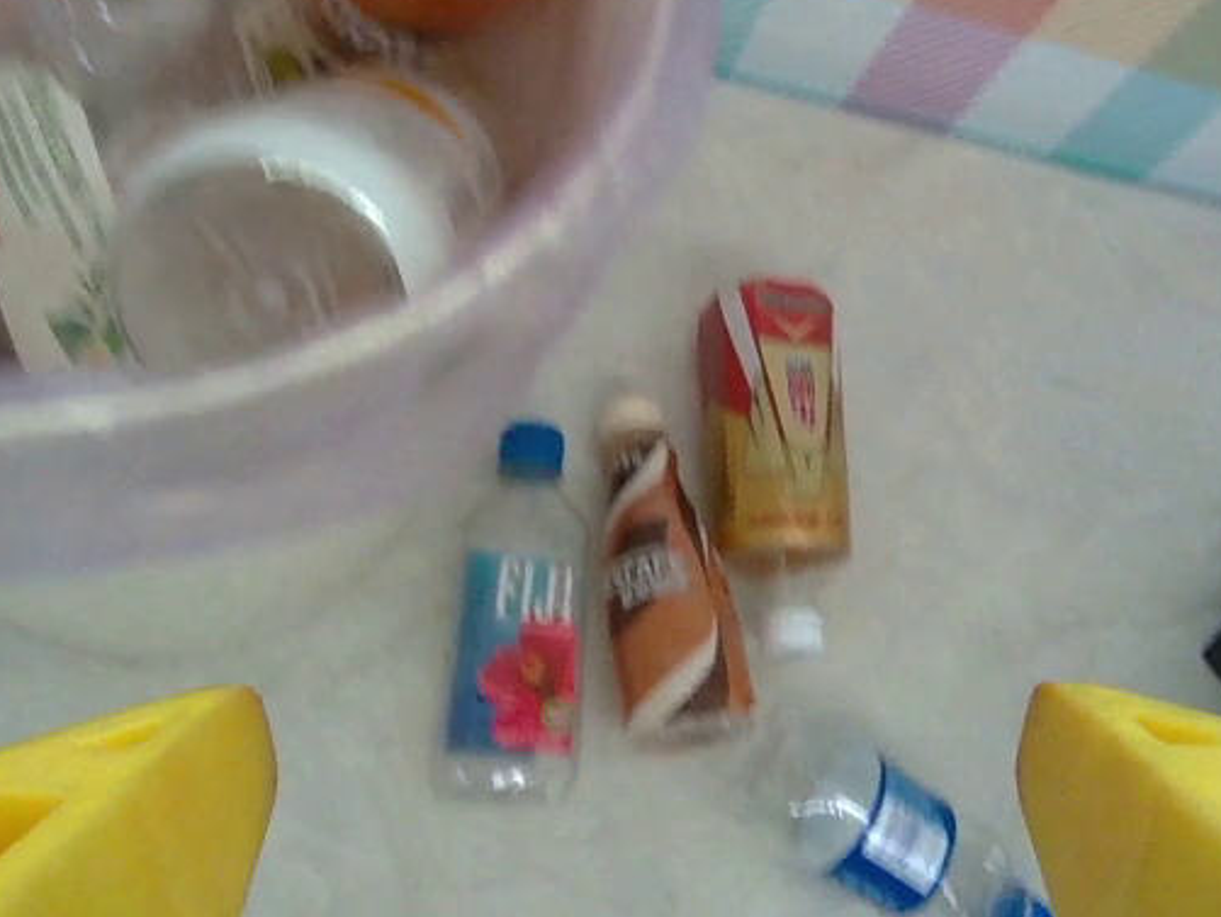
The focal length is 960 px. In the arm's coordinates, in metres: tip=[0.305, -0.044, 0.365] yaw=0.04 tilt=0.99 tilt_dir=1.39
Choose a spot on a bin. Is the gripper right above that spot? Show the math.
Bin: pixel (363, 431)
Going straight down, the gripper lands at: (369, 861)
Gap right in the picture ~ -0.029 m
Gap up in the picture ~ 0.066 m
Picture right, in the arm's axes = (cos(yaw), sin(yaw)) = (cos(0.04), sin(0.04)) = (0.999, 0.040)
Picture up, in the arm's axes = (-sin(yaw), cos(yaw)) = (-0.040, 0.999)
Move = gap right * picture right + gap up * picture up = -0.029 * (0.999, 0.040) + 0.066 * (-0.040, 0.999) = (-0.032, 0.065) m
Goal = tip + move = (0.305, -0.044) + (-0.032, 0.065) = (0.273, 0.021) m
Length of the move = sqrt((-0.032)**2 + 0.065**2) = 0.072 m
Lined up (within 0.02 m)? 0.072 >= 0.02, so no
